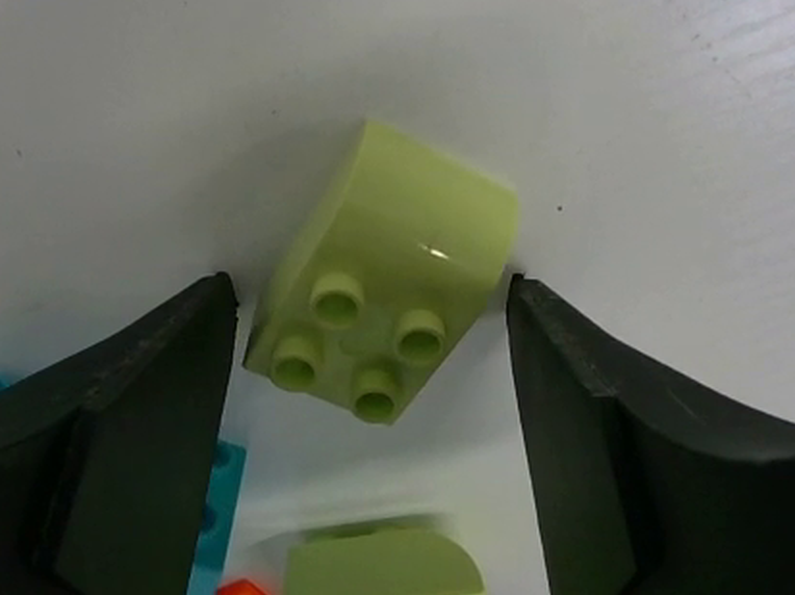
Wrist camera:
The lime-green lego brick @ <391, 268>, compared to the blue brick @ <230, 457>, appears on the right side in the image.
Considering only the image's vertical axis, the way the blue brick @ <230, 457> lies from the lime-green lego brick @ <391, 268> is down.
